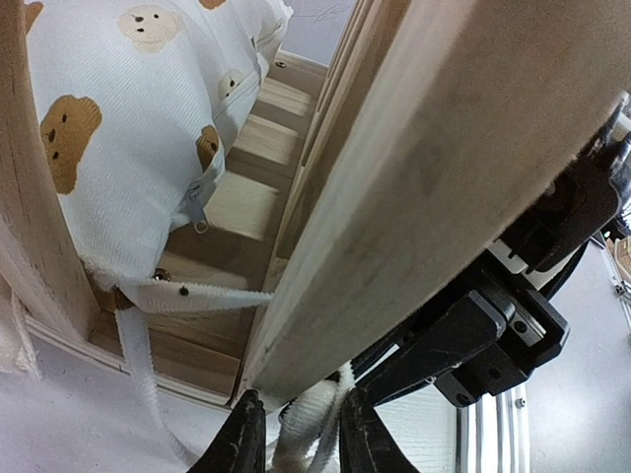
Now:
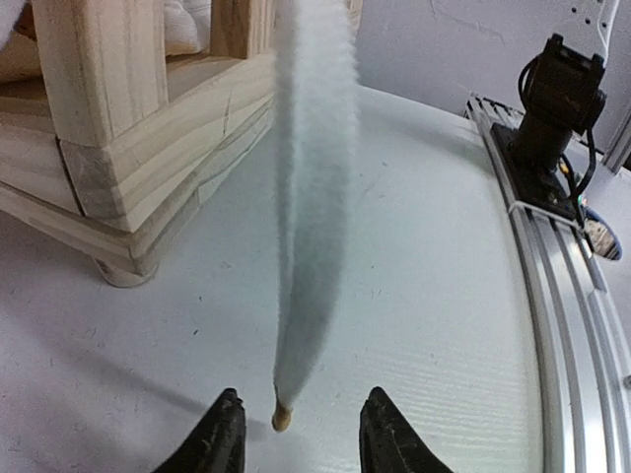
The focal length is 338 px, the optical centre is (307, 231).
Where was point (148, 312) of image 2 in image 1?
hidden
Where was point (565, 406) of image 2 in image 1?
[472, 420]
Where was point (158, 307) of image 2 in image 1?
hidden
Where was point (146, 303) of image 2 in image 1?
hidden
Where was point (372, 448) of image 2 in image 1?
on the gripper
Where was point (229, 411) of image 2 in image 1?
on the gripper
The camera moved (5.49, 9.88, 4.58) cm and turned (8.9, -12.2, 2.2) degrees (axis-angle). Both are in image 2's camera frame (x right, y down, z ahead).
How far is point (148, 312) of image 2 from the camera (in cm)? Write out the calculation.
Match in image 1: hidden, so can't triangulate
Depth by eye: about 16.5 cm
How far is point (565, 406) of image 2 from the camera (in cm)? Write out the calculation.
Match in image 1: (472, 420)
Lens distortion: too large to triangulate
Depth by eye: about 13.7 cm
